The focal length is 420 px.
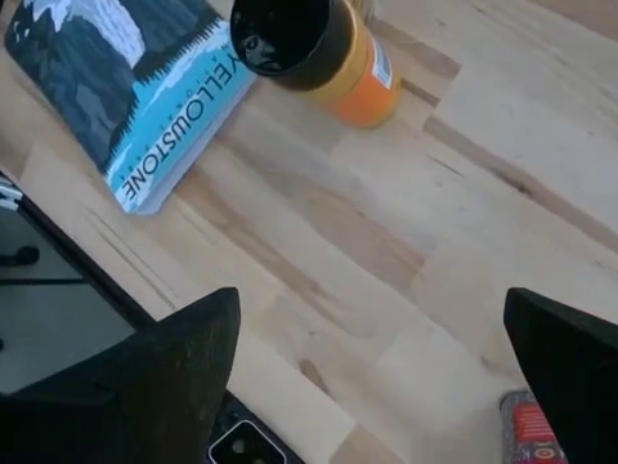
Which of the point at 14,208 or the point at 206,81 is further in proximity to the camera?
the point at 14,208

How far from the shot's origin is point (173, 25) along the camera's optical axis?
311mm

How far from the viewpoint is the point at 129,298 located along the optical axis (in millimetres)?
354

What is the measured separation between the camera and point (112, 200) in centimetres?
35.7

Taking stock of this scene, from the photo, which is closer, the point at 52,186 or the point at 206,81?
the point at 206,81

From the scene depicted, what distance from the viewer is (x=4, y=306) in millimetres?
1696

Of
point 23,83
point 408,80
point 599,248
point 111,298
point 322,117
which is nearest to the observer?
point 599,248

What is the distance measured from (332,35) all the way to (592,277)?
182 millimetres

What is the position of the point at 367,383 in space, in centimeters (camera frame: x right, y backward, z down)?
(3.9, -26.9, 9.9)

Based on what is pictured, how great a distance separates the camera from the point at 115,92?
0.34m

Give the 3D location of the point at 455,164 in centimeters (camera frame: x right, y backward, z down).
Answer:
(8.6, -23.9, -4.0)

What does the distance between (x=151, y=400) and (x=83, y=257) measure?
0.35 m

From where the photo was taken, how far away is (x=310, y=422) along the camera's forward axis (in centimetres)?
28.9

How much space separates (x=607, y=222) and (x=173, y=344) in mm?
226

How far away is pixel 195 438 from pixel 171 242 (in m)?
0.27

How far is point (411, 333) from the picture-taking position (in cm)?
25.5

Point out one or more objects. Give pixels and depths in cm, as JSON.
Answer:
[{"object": "amber jar", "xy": [317, 47], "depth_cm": 15.3}, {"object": "red tin", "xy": [534, 432], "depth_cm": 18.4}]

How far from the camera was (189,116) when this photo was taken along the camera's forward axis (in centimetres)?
30.4
